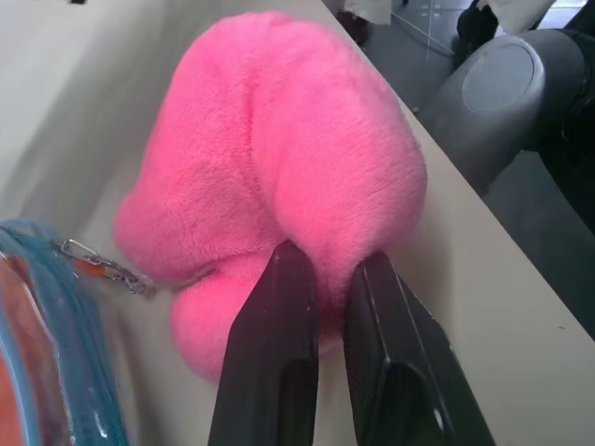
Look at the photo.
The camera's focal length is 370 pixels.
Relative to the camera, the surface at (x=68, y=77) sits at a depth of 23.8 cm.
Relative to the camera, the pink plush ball seen at (x=280, y=156) sits at a depth of 8.6 cm.
Relative to the camera, the surface at (x=104, y=352) sits at a depth of 12.6 cm.
Relative to the camera, the surface at (x=312, y=238) sits at a depth of 7.6 cm.
Relative to the camera, the surface at (x=539, y=296) sits at a depth of 12.1 cm.
Relative to the camera, the surface at (x=342, y=94) sits at a depth of 8.1 cm.
From the lens, the surface at (x=124, y=94) is about 21.6 cm away.
Judging by eye, the surface at (x=476, y=321) is 12.1 cm from the camera.
